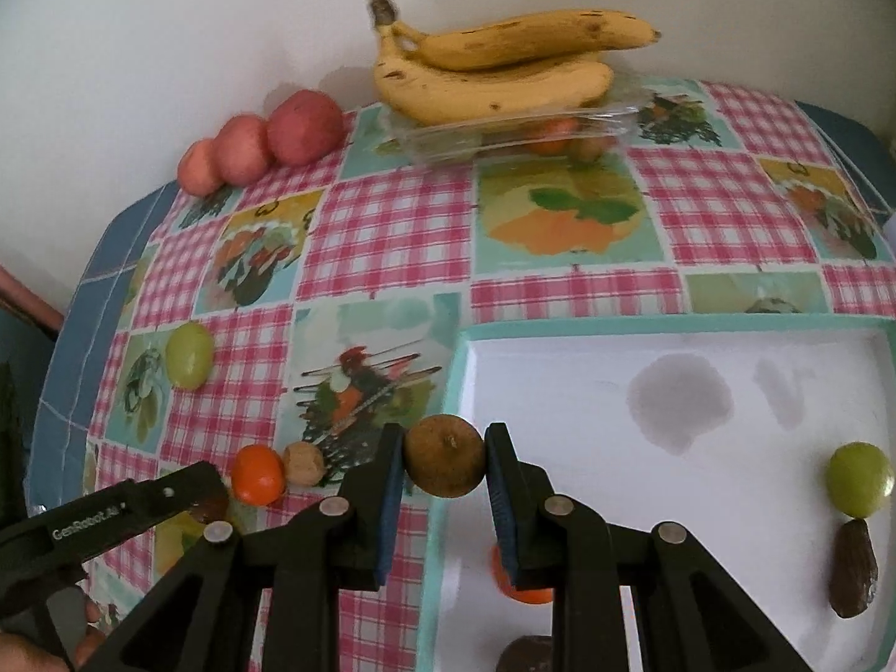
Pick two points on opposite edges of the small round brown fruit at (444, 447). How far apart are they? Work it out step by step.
Real size ≈ 2.4 cm
Edge pixels: (444, 414), (444, 497)
Size in the image = 497 - 414 = 83 px
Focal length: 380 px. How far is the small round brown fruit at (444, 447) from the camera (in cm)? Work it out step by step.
Distance from the camera = focal length · real size / size in the image = 380 · 2.4 / 83 = 11.0 cm
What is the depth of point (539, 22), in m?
0.185
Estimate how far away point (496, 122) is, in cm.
20.2
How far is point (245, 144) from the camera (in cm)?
30.8
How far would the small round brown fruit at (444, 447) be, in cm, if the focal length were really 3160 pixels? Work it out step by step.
Distance from the camera = focal length · real size / size in the image = 3160 · 2.4 / 83 = 91.4 cm
